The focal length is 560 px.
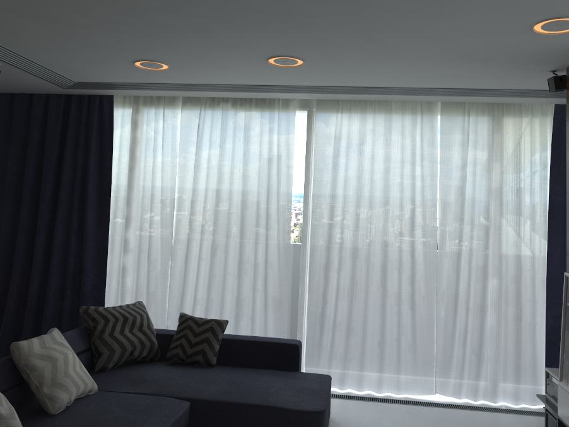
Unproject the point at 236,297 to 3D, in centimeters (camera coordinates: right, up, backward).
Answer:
(-44, -75, -515)

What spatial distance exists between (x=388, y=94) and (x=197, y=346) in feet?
8.36

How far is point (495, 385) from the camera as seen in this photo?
4.78 metres

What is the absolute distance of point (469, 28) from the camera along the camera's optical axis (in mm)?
2975

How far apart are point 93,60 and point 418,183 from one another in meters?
2.88

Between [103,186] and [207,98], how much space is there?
4.23 ft

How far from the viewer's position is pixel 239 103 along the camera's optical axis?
5211 millimetres

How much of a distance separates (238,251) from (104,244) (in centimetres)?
128

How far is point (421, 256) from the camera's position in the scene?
4909mm

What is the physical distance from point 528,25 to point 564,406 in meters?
2.29

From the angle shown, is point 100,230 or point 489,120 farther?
point 100,230

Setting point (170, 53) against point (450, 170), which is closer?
point (170, 53)

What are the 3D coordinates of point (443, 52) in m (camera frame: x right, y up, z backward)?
(1.00, 1.01, -3.42)

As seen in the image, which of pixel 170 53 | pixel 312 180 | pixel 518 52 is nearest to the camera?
pixel 518 52

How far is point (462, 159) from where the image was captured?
4800 mm

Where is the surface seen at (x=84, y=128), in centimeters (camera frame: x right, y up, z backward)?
(-191, 82, -532)

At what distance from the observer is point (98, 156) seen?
5.33 metres

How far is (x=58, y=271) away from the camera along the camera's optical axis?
5319 mm

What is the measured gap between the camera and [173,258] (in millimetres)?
5242

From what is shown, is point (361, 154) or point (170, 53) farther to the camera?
point (361, 154)

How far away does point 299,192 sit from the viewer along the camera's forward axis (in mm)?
5205

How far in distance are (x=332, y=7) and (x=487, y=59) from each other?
1.31 meters

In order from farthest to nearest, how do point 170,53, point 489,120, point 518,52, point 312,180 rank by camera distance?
point 312,180
point 489,120
point 170,53
point 518,52
